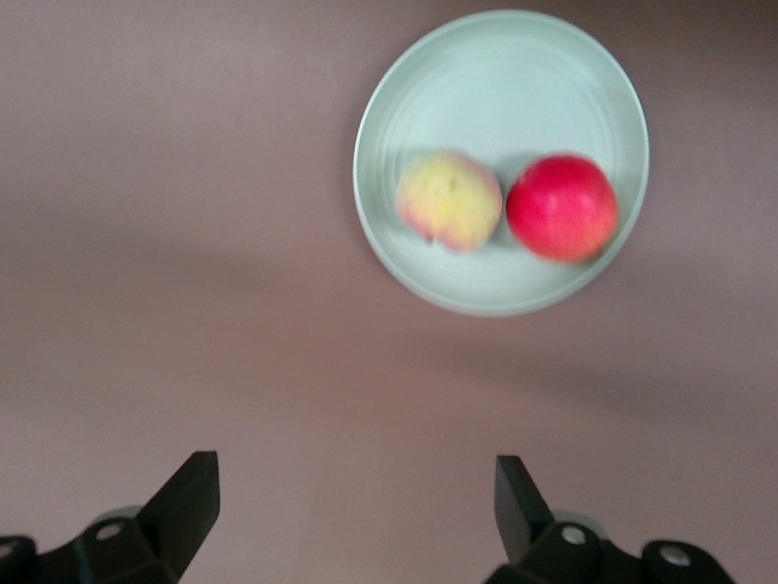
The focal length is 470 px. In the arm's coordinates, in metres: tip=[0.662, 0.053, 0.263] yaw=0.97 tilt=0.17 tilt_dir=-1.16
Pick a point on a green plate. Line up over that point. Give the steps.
Green plate: pixel (499, 73)
Going straight down, the gripper lands at: (403, 284)
Gap right in the picture ≈ 0.074 m
Gap up in the picture ≈ 0.171 m
Picture right, in the arm's axes = (cos(yaw), sin(yaw)) = (cos(0.97), sin(0.97)) = (0.565, 0.825)
Picture up, in the arm's axes = (-sin(yaw), cos(yaw)) = (-0.825, 0.565)
Move = gap right × picture right + gap up × picture up = 0.074 × (0.565, 0.825) + 0.171 × (-0.825, 0.565) = (-0.099, 0.158) m
Target = tip + move = (0.662, 0.053) + (-0.099, 0.158) = (0.563, 0.211) m
Distance to move = √((-0.099)² + 0.158²) = 0.186 m
Already lined up (within 0.02 m)? 0.186 ≥ 0.02, so no
